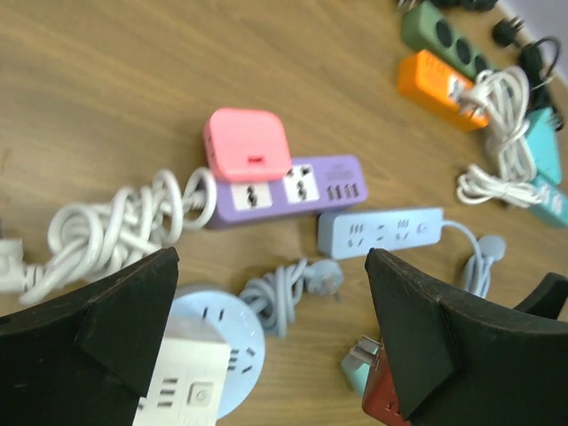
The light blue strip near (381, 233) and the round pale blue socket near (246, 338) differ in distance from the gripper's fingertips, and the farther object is the light blue strip.
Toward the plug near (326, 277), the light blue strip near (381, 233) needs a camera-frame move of 6.2 cm to the left, 3.9 cm down and 3.9 cm back.
